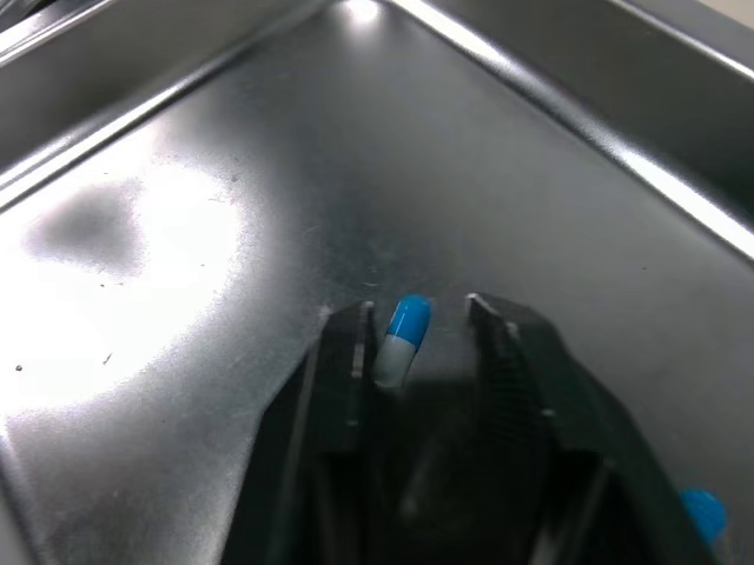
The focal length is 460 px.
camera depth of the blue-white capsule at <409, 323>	10.0 cm
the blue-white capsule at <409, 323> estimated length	2.3 cm
